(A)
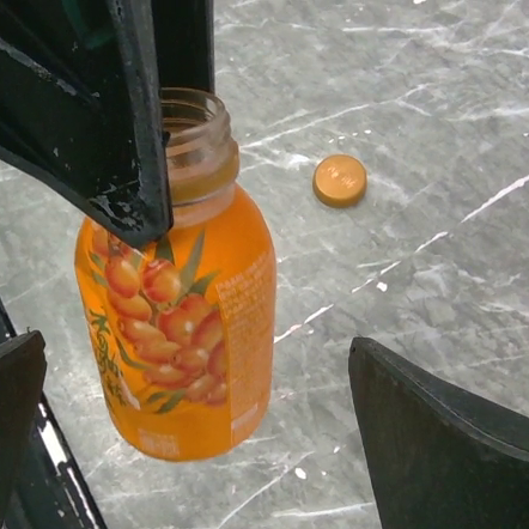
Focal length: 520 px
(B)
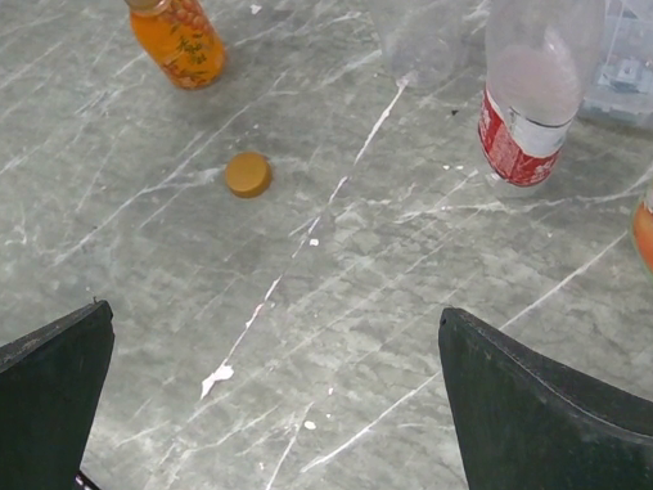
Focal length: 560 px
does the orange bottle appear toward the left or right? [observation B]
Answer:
left
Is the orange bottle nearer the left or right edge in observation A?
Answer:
left
